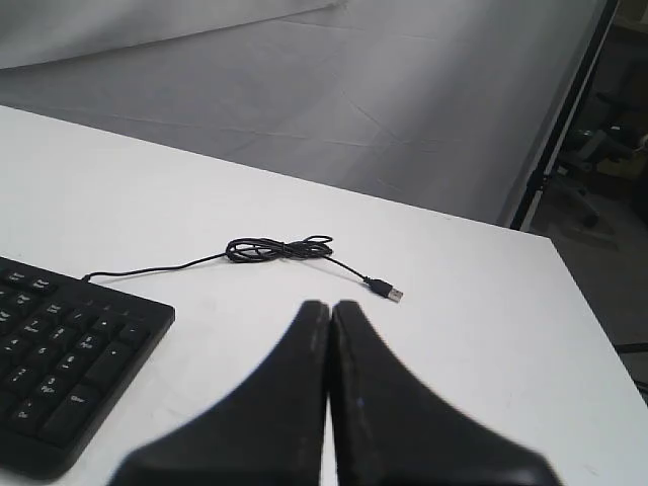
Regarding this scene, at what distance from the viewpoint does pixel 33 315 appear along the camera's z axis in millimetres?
347

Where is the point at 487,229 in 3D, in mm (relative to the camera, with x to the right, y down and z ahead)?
(225, 9, 684)

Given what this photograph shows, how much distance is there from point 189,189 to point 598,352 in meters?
0.470

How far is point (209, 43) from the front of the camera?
100.7 centimetres

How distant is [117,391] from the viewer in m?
0.320

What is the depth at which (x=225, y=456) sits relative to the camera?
0.179ft

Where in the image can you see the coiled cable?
(278, 248)

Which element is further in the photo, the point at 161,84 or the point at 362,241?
the point at 161,84

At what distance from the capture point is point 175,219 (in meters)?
0.534

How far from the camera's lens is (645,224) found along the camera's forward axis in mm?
2516

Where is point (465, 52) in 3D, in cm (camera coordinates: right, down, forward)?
(27.2, -32.7, 96.1)

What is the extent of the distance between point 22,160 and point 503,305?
55.3 centimetres

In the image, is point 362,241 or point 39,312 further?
point 362,241

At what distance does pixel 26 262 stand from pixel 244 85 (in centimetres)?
70.3

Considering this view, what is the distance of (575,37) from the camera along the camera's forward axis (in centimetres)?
93.3

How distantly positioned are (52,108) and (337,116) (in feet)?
2.055

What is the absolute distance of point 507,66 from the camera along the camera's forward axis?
0.965 metres
